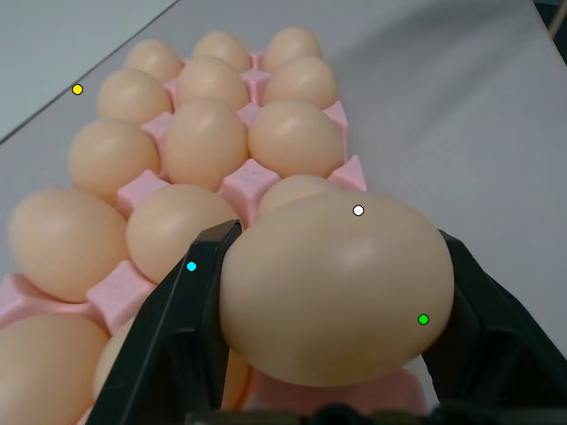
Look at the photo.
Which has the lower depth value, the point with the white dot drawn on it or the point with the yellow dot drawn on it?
point with the white dot drawn on it

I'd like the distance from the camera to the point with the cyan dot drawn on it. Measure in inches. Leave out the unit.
2.8

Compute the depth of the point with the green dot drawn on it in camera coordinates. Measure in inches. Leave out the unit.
2.5

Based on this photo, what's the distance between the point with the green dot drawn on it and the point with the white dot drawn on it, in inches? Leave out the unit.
0.9

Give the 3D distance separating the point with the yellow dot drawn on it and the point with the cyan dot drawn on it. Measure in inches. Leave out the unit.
10.5

